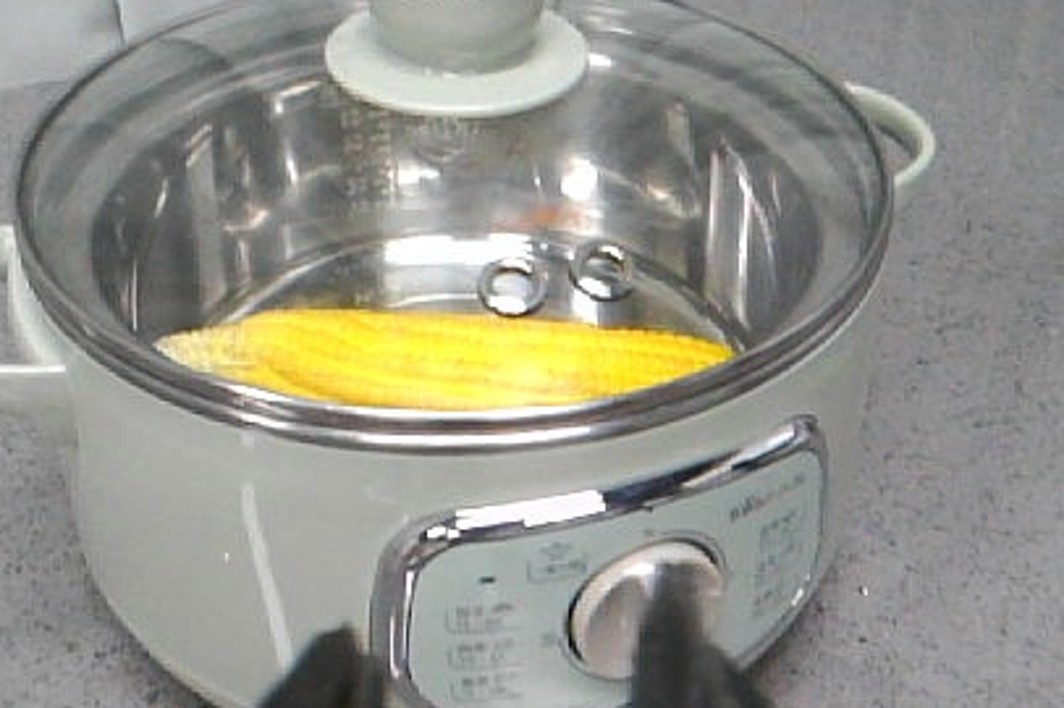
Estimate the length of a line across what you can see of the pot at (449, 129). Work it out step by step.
True size ≈ 23.9 cm
Edge pixels: (20, 168), (838, 522)
Size in pixels = √((838 − 20)² + (522 − 168)²) = 891 px
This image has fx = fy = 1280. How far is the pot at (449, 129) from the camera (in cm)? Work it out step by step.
Distance = focal length × true size / size in pixels = 1280 × 23.9 / 891 = 34.3 cm
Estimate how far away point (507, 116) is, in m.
0.322
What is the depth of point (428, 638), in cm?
29.7
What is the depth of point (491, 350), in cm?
36.1
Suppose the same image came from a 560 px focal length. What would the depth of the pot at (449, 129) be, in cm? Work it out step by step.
Distance = focal length × true size / size in pixels = 560 × 23.9 / 891 = 15.0 cm
